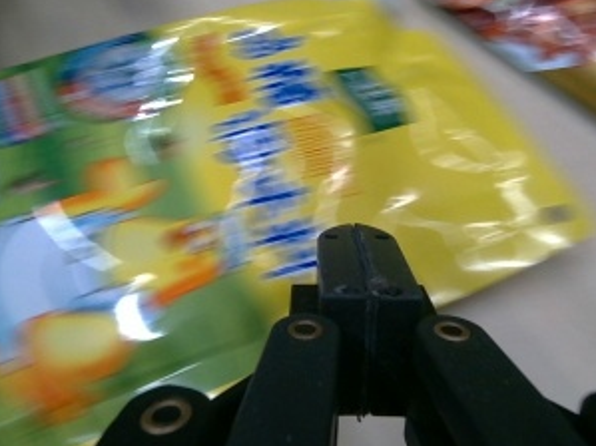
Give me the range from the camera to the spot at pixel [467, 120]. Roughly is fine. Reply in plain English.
15 centimeters, roughly.
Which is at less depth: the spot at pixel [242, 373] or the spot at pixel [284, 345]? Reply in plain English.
Closer: the spot at pixel [284, 345]
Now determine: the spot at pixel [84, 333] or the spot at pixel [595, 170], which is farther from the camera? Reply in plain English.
The spot at pixel [595, 170] is the farther one.
